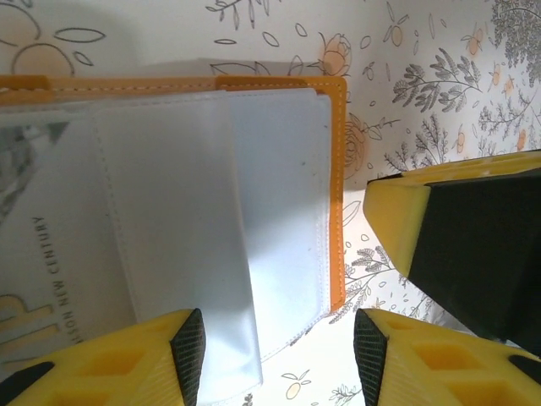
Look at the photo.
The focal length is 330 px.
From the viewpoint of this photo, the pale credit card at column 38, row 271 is 7.9 centimeters away.
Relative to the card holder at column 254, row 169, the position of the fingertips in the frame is lower.
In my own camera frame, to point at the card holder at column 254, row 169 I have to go up.
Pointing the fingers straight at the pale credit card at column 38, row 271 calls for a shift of 5.9 centimeters left and 2.2 centimeters up.
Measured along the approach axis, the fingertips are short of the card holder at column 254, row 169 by 3.1 centimeters.
